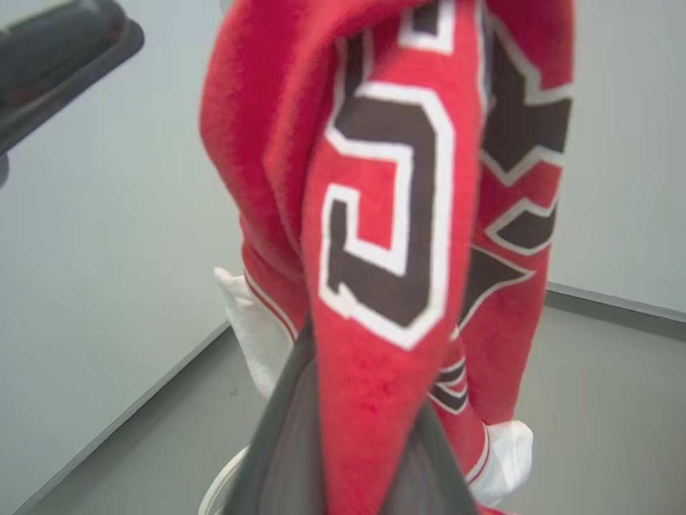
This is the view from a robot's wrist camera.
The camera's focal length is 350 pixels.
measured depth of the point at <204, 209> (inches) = 25
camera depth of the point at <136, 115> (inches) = 19
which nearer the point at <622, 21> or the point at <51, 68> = point at <51, 68>
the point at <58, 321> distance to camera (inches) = 19
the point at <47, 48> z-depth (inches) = 4
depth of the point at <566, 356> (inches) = 24
